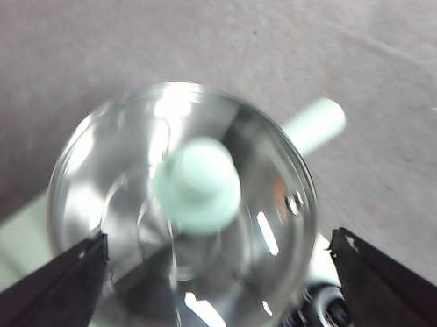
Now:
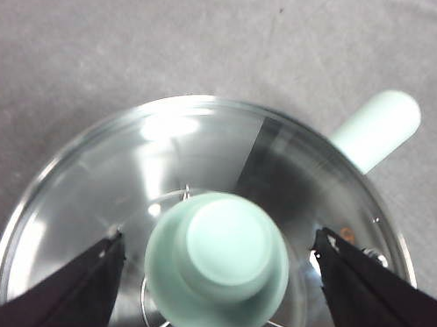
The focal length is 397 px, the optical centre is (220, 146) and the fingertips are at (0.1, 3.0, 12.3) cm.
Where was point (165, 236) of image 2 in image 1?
[165, 170]
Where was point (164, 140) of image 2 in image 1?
[161, 118]
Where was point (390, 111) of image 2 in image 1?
[323, 112]
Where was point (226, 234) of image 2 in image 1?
[204, 164]
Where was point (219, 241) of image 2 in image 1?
[200, 167]
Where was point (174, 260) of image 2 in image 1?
[171, 179]
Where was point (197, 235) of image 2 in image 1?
[188, 163]
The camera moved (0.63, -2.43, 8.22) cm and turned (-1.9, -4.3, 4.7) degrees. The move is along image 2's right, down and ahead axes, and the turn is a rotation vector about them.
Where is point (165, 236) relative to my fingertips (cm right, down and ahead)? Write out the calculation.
Same point in image 1: (165, 170)
Lens distortion: small
Corrected for the turn = (165, 170) rotated by (1.9, 4.3, -4.7) degrees = (197, 160)
Parallax in y = 160 - 236 = -76 px
Pixels from centre = 160 - 146 = 14 px
Depth = (focal length * move down - pixels from centre * move ahead) / parallax = (397 * (-2.43) - 14 * 8.22) / (-76) = (-964.71 - 115.08) / (-76) = -1079.79 / (-76) = 14.2 cm
Right of the camera = (x - centre x) * depth / focal length = (165 - 220) * 14.2 / 397 = -2.0 cm
Down from the camera = (y - centre y) * depth / focal length = (236 - 146) * 14.2 / 397 = 3.2 cm
Offset = (right, down, depth) - fingertips = (-2.0, 3.2, 14.2) - (0.1, 3.0, 12.3) = (-2.1, 0.2, 1.9) cm
Between the fingers? no
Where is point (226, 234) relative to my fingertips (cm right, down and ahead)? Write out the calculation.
Same point in image 1: (204, 164)
Lens distortion: small
Corrected for the turn = (204, 164) rotated by (1.9, 4.3, -4.7) degrees = (235, 151)
Parallax in y = 151 - 234 = -83 px
Pixels from centre = 151 - 146 = 5 px
Depth = (focal length * move down - pixels from centre * move ahead) / parallax = (397 * (-2.43) - 5 * 8.22) / (-83) = (-964.71 - 41.1) / (-83) = -1005.81 / (-83) = 12.1 cm
Right of the camera = (x - centre x) * depth / focal length = (226 - 220) * 12.1 / 397 = 0.2 cm
Down from the camera = (y - centre y) * depth / focal length = (234 - 146) * 12.1 / 397 = 2.7 cm
Offset = (right, down, depth) - fingertips = (0.2, 2.7, 12.1) - (0.1, 3.0, 12.3) = (0.1, -0.3, -0.2) cm
Between the fingers? yes
